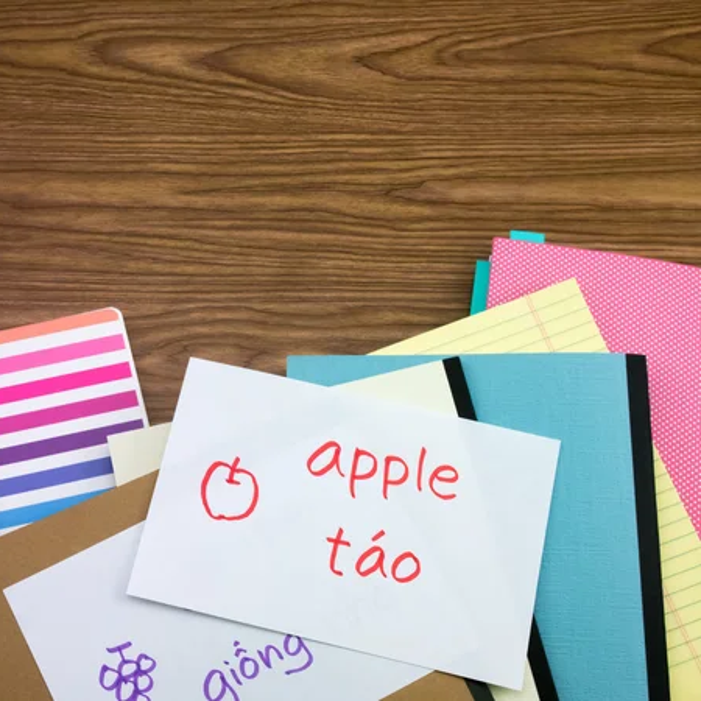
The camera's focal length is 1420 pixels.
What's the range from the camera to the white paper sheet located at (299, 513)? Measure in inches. Approximately 26.7in.
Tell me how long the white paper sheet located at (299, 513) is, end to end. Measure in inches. Approximately 7.2in.
